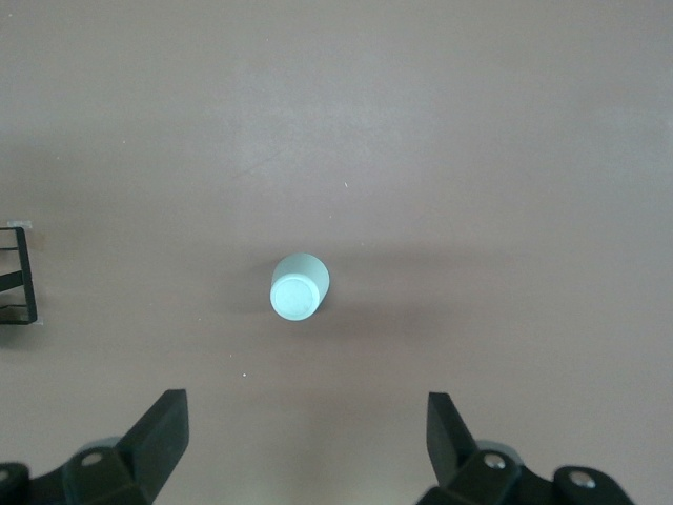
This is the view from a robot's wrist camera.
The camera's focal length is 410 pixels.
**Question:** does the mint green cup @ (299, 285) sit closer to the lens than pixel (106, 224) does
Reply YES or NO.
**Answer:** YES

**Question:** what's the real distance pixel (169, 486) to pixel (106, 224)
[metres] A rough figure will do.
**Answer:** 0.40

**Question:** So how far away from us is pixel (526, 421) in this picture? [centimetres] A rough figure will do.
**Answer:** 58

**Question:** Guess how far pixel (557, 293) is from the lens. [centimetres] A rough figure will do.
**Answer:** 55

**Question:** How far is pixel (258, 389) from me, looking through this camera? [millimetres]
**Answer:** 574

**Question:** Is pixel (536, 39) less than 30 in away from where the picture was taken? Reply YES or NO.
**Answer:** YES

